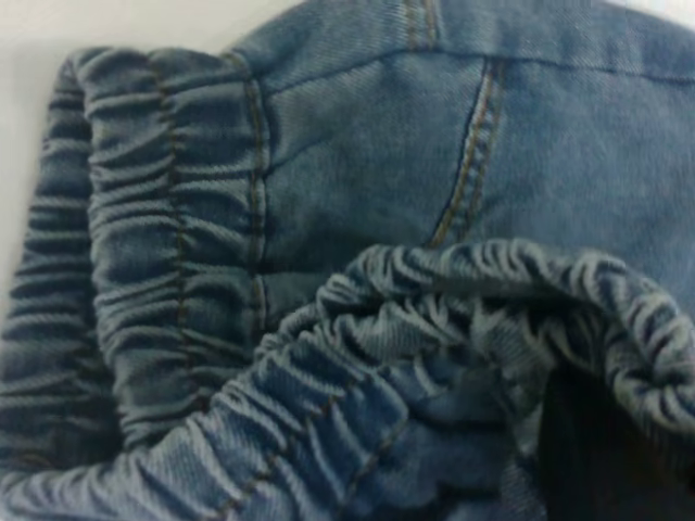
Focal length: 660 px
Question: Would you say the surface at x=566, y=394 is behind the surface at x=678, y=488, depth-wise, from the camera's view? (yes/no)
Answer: Yes

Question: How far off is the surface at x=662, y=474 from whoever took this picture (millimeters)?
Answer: 93 mm

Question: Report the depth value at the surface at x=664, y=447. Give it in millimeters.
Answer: 98 mm

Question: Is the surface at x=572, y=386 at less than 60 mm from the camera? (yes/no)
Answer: No

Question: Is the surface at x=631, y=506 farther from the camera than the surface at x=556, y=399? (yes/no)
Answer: No

